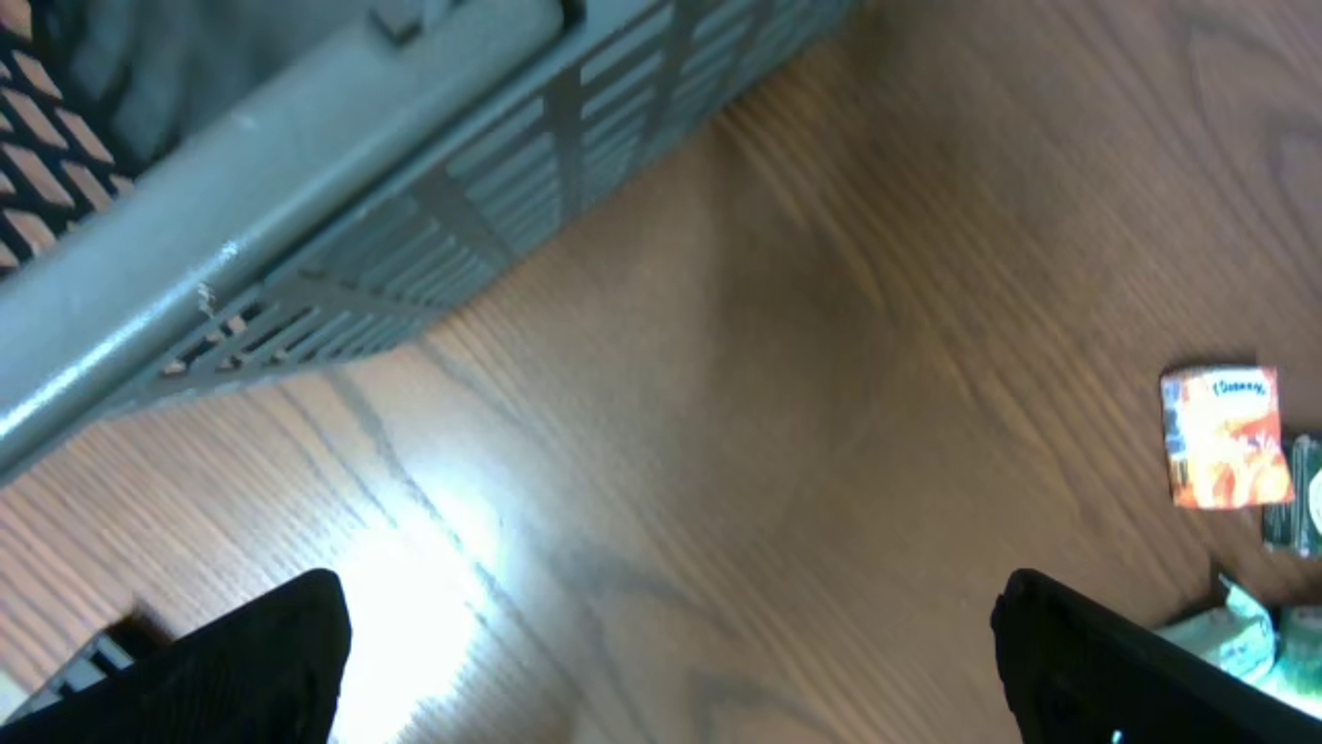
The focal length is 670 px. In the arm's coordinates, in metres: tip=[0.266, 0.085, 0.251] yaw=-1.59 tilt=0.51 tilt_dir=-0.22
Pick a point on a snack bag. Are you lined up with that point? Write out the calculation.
Snack bag: at (1219, 399)
Going straight down, the gripper lands at: (609, 457)
Gap right in the image: about 0.323 m
Gap up in the image: about 0.034 m
Image right, in the arm's axes = (cos(yaw), sin(yaw)) = (cos(-1.59), sin(-1.59)) = (-0.019, -1.000)
Image up, in the arm's axes = (-sin(yaw), cos(yaw)) = (1.000, -0.019)
Move = gap right * image right + gap up * image up = 0.323 * (-0.019, -1.000) + 0.034 * (1.000, -0.019) = (0.028, -0.324) m
New position = tip + move = (0.266, 0.085) + (0.028, -0.324) = (0.294, -0.239) m
Length of the move = sqrt(0.028^2 + (-0.324)^2) = 0.325 m
Lined up (within 0.02 m)? 0.325 >= 0.02, so no
